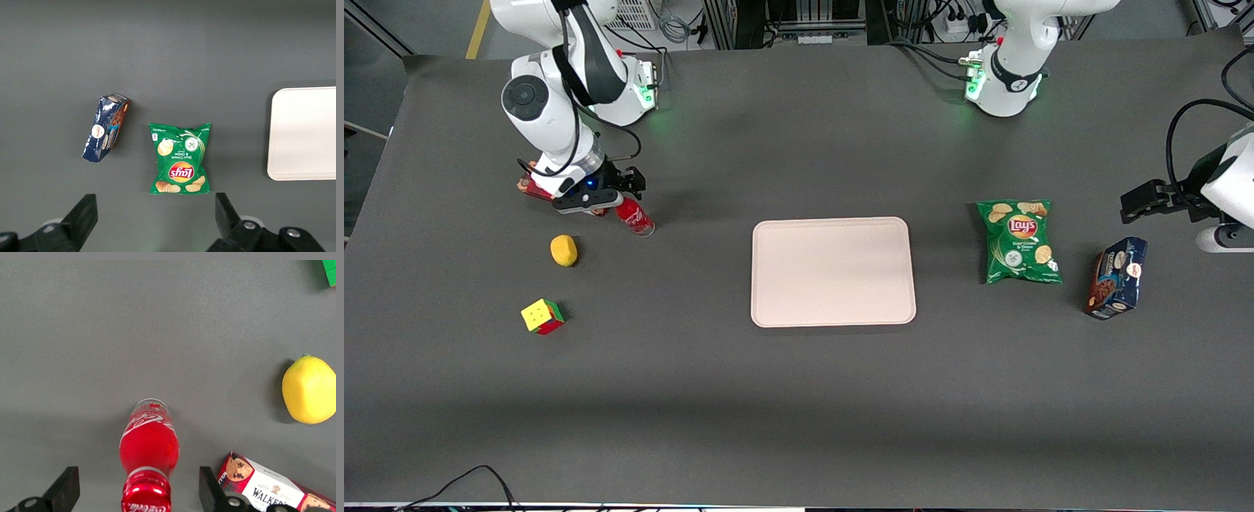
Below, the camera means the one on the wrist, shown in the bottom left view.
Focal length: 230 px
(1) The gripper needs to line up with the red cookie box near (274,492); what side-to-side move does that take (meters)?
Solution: 0.163 m to the right
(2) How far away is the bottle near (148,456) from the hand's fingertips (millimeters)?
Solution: 14 mm
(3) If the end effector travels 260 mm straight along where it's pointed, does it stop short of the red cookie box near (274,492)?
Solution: no
